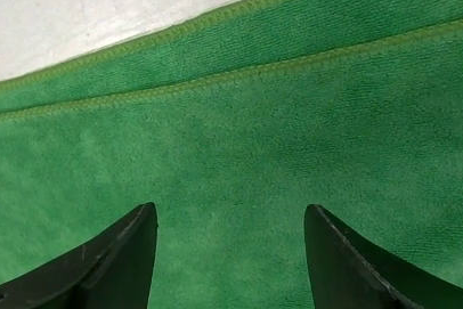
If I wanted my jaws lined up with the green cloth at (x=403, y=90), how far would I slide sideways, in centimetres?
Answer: Maybe 7 centimetres right.
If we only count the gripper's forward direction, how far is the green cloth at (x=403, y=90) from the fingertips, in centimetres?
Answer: The green cloth at (x=403, y=90): 5 centimetres.
